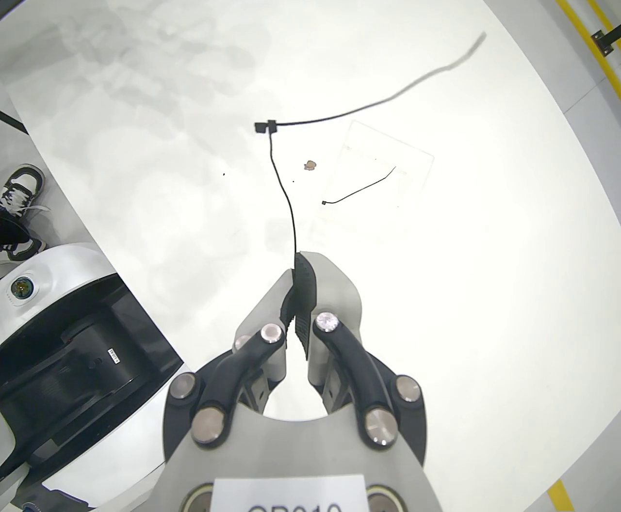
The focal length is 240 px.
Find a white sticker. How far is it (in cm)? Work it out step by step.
Location: (343, 493)
Opposite edges: (213, 493), (366, 493)
Span in the image = 366 - 213 = 153 px
Real span ≈ 3.2 cm
Distance = focal length · real span / span in the image = 240 · 3.2 / 153 = 5.0 cm
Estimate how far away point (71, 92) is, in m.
0.249
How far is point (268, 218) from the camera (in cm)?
26.7
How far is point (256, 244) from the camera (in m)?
0.265
